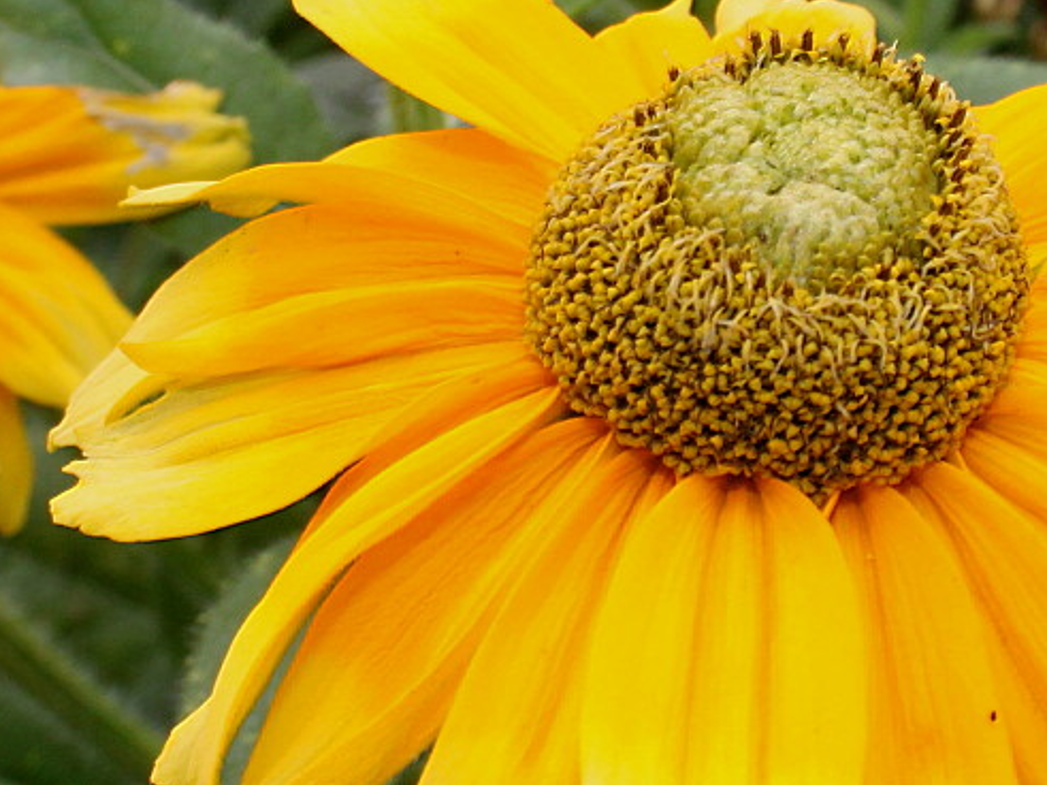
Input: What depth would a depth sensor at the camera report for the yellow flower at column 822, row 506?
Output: Along the camera's viewing axis, the yellow flower at column 822, row 506 is 0.178 m out.
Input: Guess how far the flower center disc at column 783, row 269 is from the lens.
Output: In this image, the depth of the flower center disc at column 783, row 269 is roughly 0.175 m.
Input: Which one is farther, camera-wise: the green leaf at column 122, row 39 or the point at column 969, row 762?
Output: Depth comparison of the green leaf at column 122, row 39 and the point at column 969, row 762: the farther is the green leaf at column 122, row 39.
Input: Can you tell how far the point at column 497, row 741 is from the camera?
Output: The range from the camera to the point at column 497, row 741 is 0.166 m.
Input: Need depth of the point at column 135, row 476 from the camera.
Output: The camera sees the point at column 135, row 476 at a depth of 0.175 m.
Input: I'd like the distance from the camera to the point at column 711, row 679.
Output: The point at column 711, row 679 is at a depth of 0.168 m.
